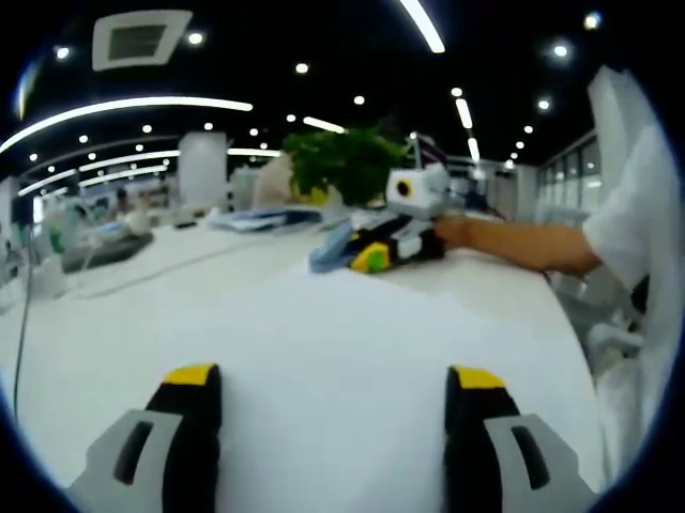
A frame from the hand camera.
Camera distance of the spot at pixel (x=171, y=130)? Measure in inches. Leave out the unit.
139.2
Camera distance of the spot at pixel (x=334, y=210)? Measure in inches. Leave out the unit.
22.1
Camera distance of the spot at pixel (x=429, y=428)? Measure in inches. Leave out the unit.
3.2
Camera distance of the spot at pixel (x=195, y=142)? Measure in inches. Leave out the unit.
155.8
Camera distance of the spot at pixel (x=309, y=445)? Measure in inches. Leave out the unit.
3.0
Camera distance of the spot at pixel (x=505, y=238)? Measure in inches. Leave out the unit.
11.3
